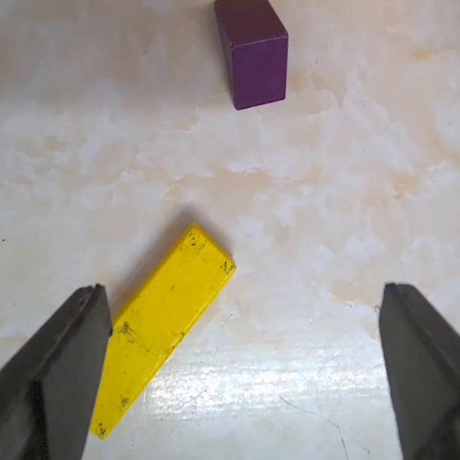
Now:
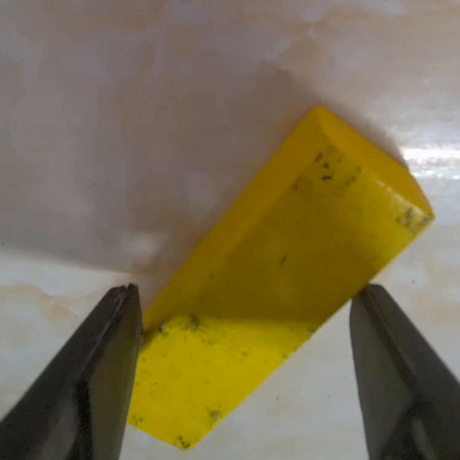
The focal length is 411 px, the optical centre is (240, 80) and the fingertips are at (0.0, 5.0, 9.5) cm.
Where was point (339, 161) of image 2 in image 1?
[198, 237]
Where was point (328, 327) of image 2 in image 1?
[190, 334]
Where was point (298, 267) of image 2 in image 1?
[178, 291]
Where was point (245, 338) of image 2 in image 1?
[149, 338]
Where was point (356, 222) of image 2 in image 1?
[204, 267]
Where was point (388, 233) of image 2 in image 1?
[217, 274]
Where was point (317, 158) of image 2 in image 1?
[190, 235]
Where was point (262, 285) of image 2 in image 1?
[161, 302]
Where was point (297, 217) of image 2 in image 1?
[180, 263]
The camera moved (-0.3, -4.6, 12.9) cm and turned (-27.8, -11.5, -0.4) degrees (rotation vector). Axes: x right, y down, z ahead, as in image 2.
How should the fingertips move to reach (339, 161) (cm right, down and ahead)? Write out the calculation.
Same point in image 1: (198, 237)
Lens distortion: small, but non-square pixels can throw off triangulation
Estimated depth ≈ 7.6 cm
Right of the camera = (x − centre x) × depth / focal length = (339 − 240) × 7.6 / 411 = 1.8 cm
Down from the camera = (y − centre y) × depth / focal length = (161 − 80) × 7.6 / 411 = 1.5 cm
From the fingertips = (right, down, depth) − fingertips = (1.8, 1.5, 7.6) − (0.0, 5.0, 9.5) = (1.8, -3.5, -1.9) cm
Would the fingertips close on that exact spot? no
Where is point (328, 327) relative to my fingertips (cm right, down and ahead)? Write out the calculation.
Same point in image 1: (190, 334)
Lens distortion: small
Without the rotation = (190, 334) rotated by (27.8, 11.5, 0.4) degrees = (275, 107)
Shift in y = 107 − 327 = -220 px
Pixels from centre = 107 − 80 = 27 px
Depth = (focal length × move down − pixels from centre × move ahead) / shift = (411 × (-4.6) − 27 × 12.9) / (-220) = (-1890.6 − 348.3) / (-220) = -2238.9 / (-220) = 10.2 cm
Right of the camera ≈ 2.2 cm
Down from the camera ≈ 5.8 cm
From the fingertips = (right, down, depth) − fingertips = (2.2, 5.8, 10.2) − (0.0, 5.0, 9.5) = (2.2, 0.8, 0.7) cm
Would the fingertips close on that exact spot? maybe
